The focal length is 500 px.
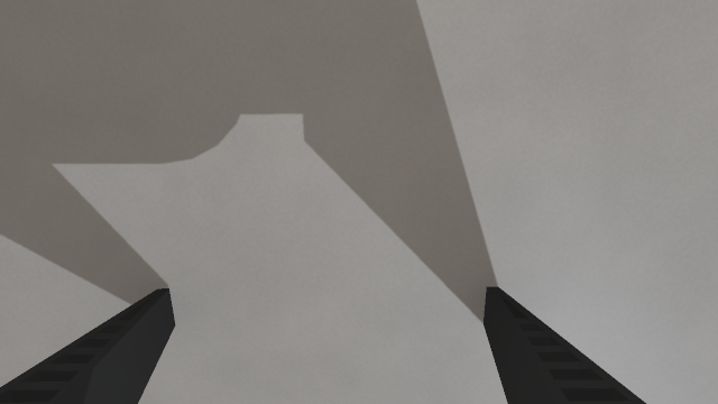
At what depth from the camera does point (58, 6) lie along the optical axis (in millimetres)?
106

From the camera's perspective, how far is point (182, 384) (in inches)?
5.52

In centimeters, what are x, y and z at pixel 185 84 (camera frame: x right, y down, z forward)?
(-3.9, -2.6, 11.1)

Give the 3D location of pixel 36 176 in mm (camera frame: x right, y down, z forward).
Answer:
(-78, -6, 119)

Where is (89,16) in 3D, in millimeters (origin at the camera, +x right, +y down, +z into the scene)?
(-58, -40, 107)

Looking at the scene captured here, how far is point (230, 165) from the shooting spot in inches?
4.63

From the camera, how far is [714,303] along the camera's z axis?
5.05 inches

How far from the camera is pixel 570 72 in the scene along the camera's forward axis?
10.9 centimetres

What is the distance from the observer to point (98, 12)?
10.6cm

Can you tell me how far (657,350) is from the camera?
5.26 inches

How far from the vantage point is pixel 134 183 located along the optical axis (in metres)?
0.120

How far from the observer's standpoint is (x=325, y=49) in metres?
0.108
